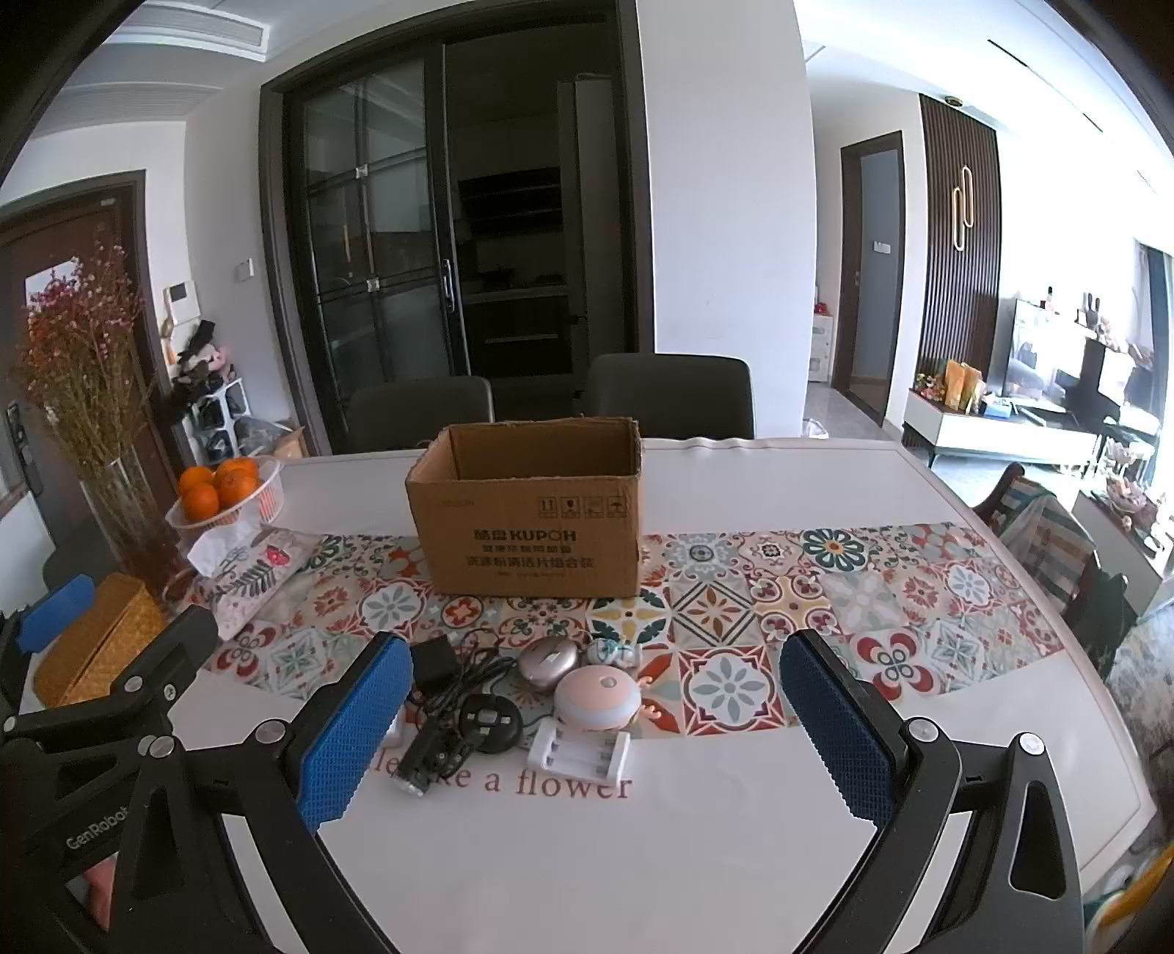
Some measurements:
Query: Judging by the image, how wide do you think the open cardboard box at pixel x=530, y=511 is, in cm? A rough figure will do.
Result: 22
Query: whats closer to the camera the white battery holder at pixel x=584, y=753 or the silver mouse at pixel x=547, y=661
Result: white battery holder
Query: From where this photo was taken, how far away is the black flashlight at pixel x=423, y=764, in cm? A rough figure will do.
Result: 29
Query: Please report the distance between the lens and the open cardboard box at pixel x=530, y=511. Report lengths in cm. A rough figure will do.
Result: 42
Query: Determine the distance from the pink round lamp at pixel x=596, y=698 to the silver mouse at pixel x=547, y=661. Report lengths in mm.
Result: 62
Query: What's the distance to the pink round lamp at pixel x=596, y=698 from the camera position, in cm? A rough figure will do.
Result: 34
